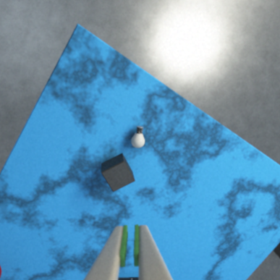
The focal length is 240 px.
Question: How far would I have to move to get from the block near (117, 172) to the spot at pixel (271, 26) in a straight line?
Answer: roughly 1.269 m

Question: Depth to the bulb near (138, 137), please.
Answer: roughly 0.409 m

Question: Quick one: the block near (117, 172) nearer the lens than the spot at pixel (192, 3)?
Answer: yes

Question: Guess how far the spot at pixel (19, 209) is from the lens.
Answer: roughly 0.439 m

